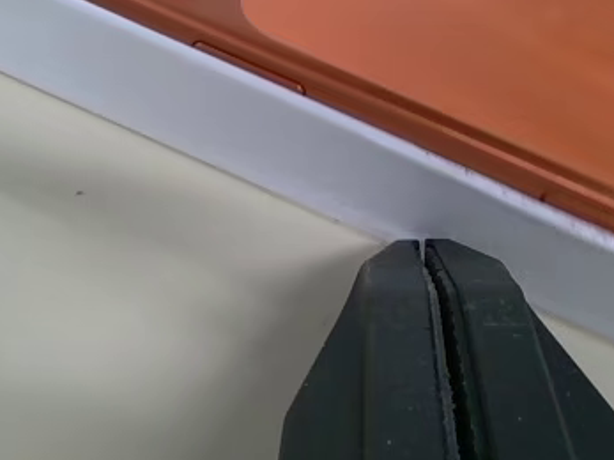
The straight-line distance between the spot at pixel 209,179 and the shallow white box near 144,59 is 21 millimetres.
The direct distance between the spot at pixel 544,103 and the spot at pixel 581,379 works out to 50 millimetres.
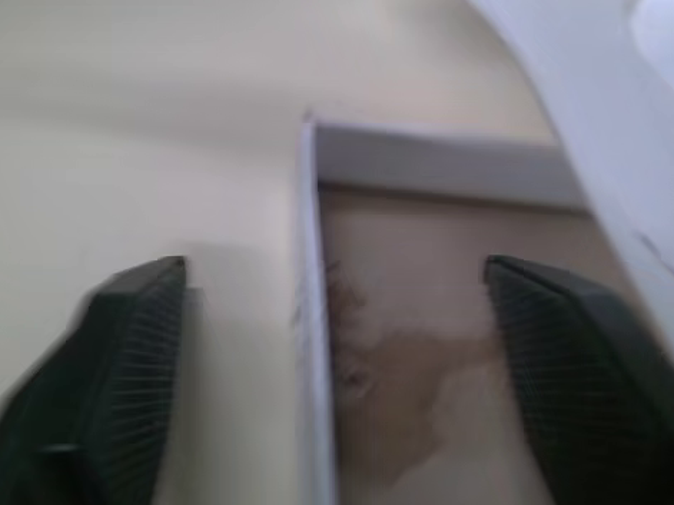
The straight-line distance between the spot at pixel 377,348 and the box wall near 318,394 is 26 millimetres.
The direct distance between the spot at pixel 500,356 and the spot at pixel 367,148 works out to 48 millimetres.
